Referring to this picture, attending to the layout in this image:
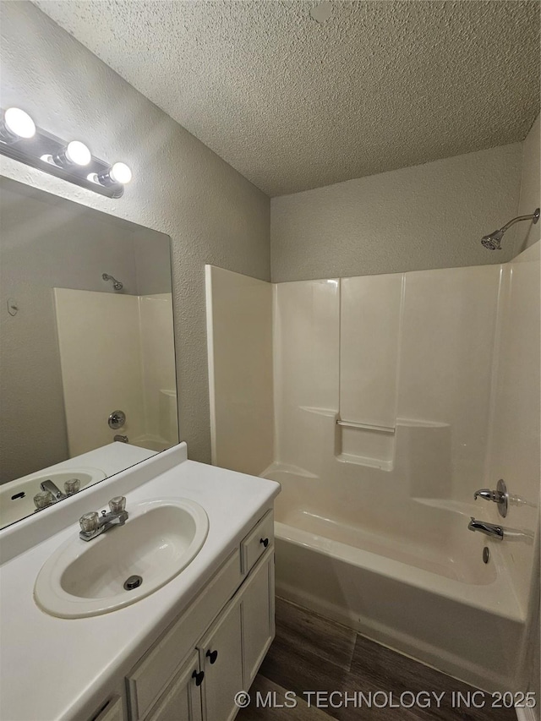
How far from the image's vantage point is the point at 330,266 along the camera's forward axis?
77.4 inches

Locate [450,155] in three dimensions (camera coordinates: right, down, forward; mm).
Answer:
(1023, -1165, 1573)

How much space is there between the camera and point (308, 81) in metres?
1.09

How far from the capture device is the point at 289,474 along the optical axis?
2.11 m

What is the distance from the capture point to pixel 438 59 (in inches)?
39.2

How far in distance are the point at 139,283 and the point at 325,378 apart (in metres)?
1.36

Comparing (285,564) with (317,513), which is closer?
(285,564)

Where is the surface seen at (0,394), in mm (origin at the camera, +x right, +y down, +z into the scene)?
(-777, 97, 794)

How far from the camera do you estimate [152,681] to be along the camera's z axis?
2.00 feet

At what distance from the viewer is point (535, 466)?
1029 mm

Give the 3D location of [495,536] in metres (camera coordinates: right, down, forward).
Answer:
(1.05, 0.82, 1.29)

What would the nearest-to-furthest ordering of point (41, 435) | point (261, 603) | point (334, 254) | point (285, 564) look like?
point (41, 435) → point (261, 603) → point (285, 564) → point (334, 254)

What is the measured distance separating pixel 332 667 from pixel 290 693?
8.3 inches

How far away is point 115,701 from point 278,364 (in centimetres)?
181

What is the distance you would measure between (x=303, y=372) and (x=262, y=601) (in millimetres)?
1355

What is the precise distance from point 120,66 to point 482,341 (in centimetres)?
211

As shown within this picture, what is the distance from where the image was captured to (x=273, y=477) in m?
2.09

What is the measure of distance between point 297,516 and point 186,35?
254 cm

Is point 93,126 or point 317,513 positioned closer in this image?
point 93,126

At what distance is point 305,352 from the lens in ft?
6.80

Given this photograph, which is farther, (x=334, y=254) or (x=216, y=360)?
(x=334, y=254)

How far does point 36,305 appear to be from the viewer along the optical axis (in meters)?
0.87

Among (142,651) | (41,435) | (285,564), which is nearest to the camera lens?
(142,651)
